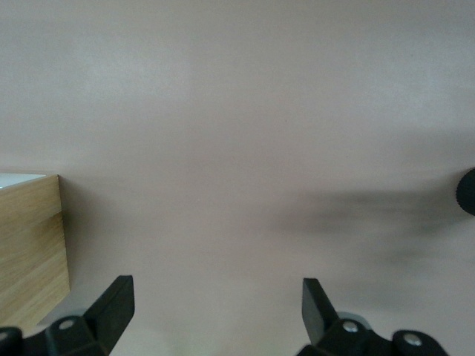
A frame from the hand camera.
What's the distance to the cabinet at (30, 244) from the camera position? Approx. 49.0 centimetres
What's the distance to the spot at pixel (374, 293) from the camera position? Approx. 57.3 centimetres
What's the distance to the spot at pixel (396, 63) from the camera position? Approx. 48.2 centimetres
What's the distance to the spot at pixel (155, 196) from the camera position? Approx. 55.1 centimetres
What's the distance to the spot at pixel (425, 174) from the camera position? Approx. 51.9 centimetres
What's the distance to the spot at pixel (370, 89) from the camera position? Approx. 49.3 centimetres
